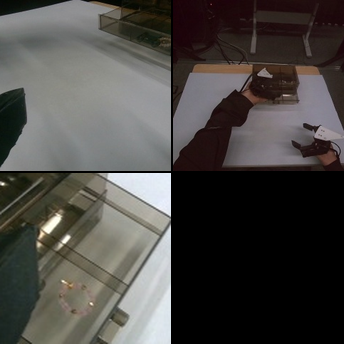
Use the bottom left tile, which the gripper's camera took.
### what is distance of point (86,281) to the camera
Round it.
28 cm

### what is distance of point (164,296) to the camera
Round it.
27 cm

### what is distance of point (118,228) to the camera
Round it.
31 cm

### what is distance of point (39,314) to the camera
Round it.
26 cm

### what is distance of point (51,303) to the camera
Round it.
26 cm

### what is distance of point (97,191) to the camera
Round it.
26 cm

